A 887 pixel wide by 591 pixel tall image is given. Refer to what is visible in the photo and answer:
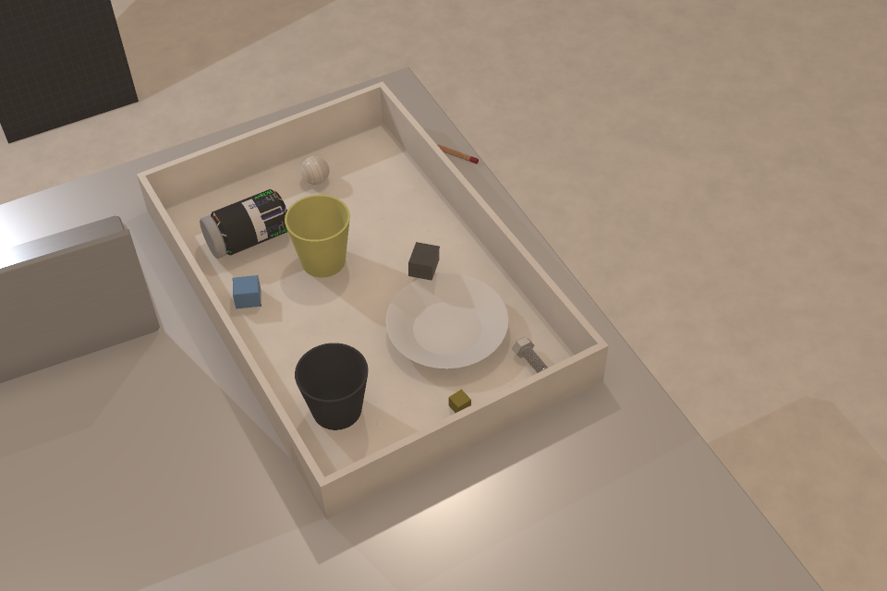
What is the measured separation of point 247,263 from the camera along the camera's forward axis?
1.650 metres

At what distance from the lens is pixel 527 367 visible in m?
1.524

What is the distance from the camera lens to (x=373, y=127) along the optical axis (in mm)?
1832

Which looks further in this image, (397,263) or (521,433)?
(397,263)

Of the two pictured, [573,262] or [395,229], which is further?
[573,262]

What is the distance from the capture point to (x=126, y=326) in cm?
153.7

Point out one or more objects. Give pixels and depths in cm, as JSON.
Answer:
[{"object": "cup", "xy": [317, 225], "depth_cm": 164.3}, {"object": "ball", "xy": [315, 170], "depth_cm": 172.0}]

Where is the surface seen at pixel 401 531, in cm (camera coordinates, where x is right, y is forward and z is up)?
(-5.0, 137.4, -27.9)

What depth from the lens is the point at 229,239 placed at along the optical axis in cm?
161.5

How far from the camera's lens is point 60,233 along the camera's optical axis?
1682mm

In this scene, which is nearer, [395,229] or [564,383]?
[564,383]

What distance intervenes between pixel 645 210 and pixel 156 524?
1.570 m

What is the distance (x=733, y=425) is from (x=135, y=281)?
4.179ft

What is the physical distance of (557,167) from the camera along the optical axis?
108.15 inches

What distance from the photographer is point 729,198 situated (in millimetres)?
2672

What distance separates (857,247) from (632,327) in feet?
1.852

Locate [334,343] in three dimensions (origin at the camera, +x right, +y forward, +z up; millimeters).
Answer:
(-137, 1451, -61)

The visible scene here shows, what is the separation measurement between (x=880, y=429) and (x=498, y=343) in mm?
1087
